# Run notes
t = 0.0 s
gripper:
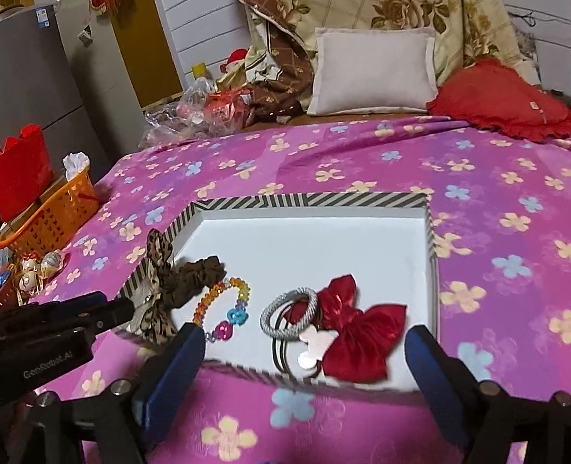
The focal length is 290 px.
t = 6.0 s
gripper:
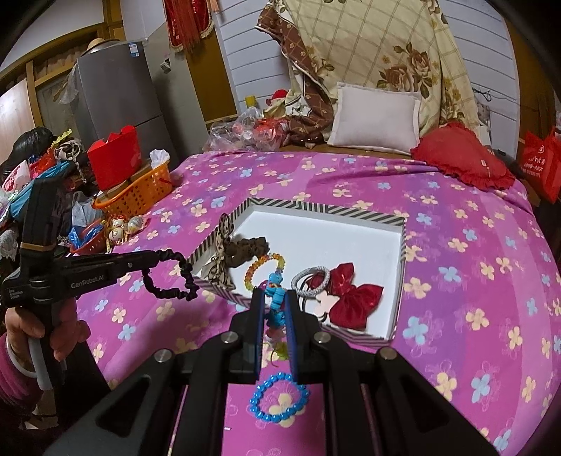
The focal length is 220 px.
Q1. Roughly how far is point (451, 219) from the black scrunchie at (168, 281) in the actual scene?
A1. 0.586 m.

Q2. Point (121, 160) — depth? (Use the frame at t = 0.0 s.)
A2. 0.879 m.

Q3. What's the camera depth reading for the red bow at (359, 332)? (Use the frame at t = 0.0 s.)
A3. 0.204 m.

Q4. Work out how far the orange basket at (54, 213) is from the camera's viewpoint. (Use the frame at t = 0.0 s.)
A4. 0.536 m.

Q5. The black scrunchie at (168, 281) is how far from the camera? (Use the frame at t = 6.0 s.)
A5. 0.371 m.

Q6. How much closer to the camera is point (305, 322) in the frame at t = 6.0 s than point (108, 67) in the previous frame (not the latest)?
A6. 1.219 m.

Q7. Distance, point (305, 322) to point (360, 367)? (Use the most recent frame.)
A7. 0.033 m.

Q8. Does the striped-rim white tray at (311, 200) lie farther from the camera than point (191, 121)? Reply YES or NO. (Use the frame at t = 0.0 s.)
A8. NO.

